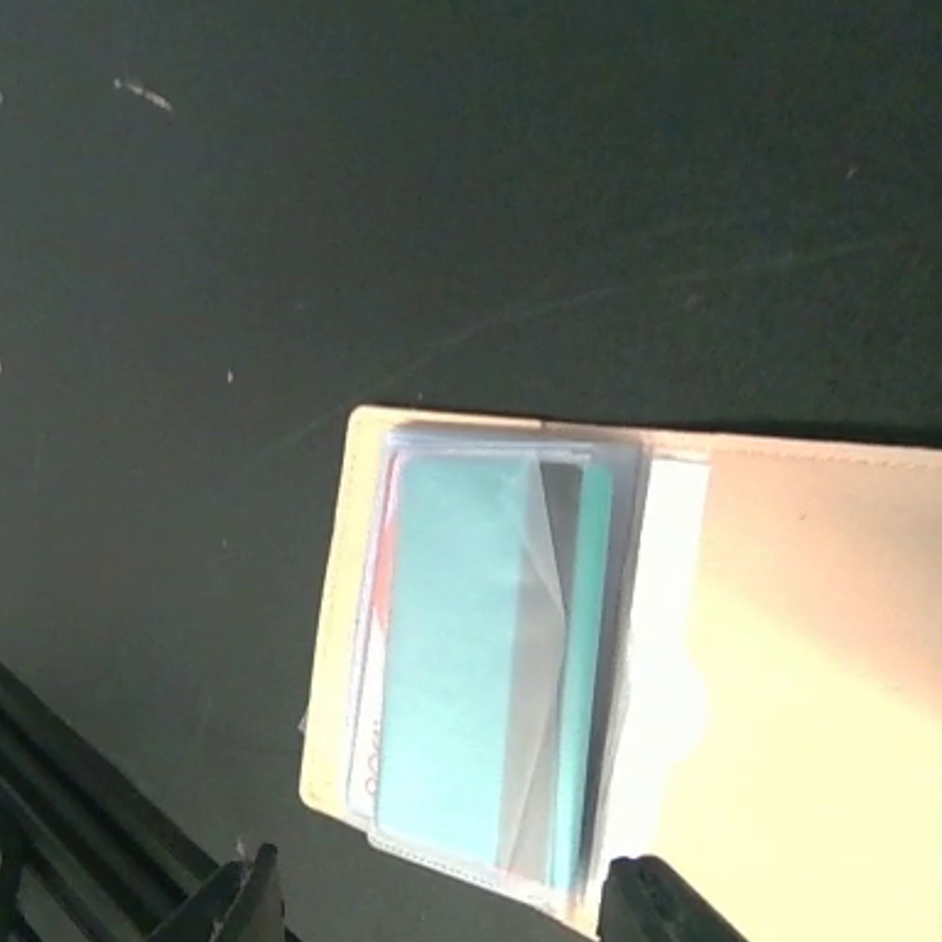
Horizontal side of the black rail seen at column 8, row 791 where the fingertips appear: right
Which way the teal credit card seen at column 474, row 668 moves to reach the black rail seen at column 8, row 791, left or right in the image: left.
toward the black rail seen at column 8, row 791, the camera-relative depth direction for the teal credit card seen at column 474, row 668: farther
